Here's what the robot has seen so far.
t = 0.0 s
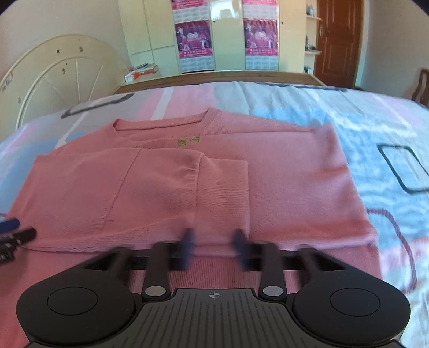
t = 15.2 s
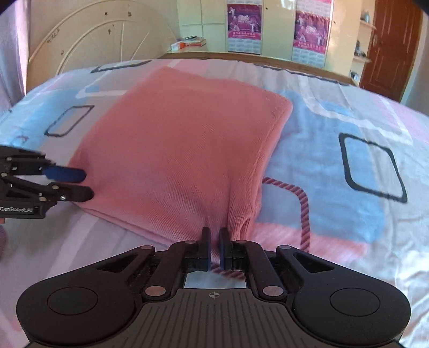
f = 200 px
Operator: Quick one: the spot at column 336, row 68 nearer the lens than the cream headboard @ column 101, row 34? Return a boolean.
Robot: false
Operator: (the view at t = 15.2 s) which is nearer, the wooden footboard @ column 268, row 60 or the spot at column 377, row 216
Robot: the spot at column 377, row 216
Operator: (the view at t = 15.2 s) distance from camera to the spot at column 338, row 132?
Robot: approximately 0.249 m
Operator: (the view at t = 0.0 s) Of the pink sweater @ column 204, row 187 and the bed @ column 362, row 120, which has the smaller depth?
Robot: the pink sweater
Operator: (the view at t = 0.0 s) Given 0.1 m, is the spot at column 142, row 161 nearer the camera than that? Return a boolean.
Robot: false
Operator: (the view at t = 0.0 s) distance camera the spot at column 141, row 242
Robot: approximately 0.171 m
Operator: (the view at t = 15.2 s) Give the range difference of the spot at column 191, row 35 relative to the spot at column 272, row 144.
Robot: approximately 1.792 m
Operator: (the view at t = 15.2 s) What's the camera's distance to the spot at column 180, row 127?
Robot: approximately 0.204 m
